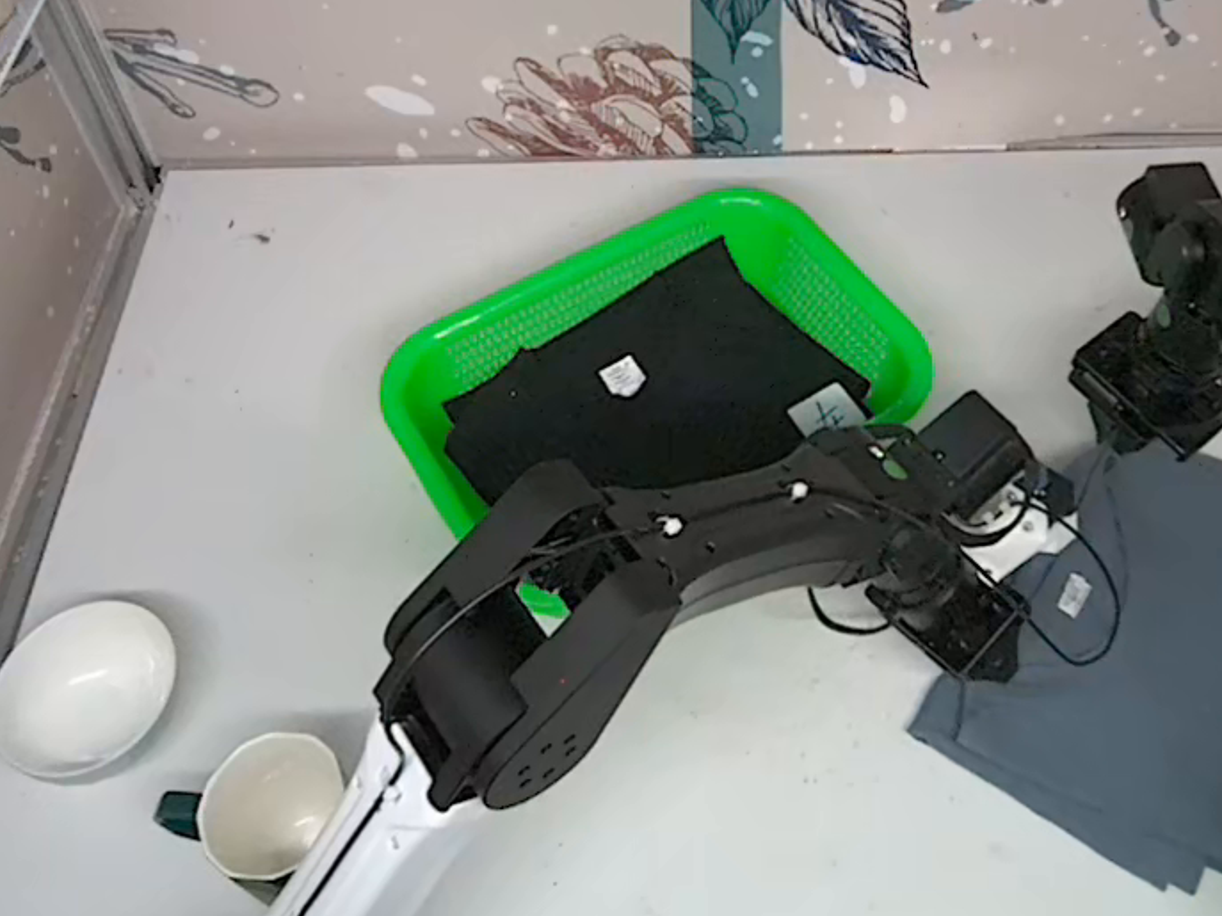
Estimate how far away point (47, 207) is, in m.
1.147
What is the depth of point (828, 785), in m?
0.864
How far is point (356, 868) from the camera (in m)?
0.593
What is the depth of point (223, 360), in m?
1.056
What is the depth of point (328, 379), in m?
1.079
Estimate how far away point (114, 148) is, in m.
1.219
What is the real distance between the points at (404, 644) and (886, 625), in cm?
36.5
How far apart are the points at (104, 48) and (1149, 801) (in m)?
1.045
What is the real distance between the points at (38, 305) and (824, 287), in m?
0.700
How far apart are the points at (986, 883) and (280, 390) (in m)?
0.646
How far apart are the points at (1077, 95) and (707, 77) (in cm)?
36.1
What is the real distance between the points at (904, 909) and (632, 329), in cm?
46.3
